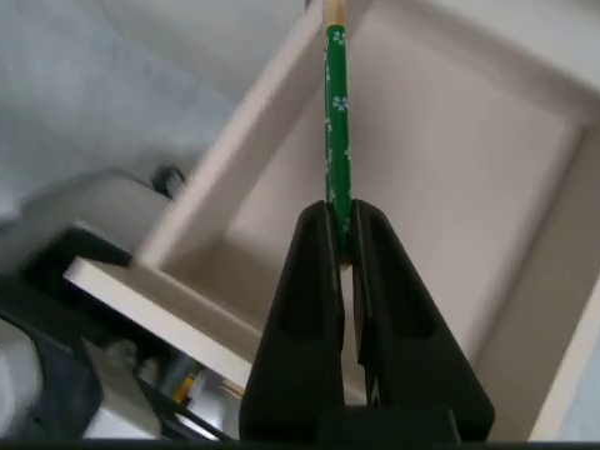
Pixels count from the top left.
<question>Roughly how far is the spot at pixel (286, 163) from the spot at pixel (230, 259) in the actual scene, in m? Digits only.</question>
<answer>0.131</answer>
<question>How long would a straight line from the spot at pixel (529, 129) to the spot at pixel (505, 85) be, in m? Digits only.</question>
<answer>0.059</answer>
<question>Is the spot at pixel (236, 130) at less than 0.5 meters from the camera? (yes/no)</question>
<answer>Yes.</answer>
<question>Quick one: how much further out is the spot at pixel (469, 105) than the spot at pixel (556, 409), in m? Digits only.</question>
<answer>0.181</answer>
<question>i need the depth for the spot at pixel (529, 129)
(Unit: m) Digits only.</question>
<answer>0.475</answer>
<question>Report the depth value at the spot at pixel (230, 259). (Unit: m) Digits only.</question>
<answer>0.470</answer>
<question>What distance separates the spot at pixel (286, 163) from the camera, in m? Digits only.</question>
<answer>0.490</answer>
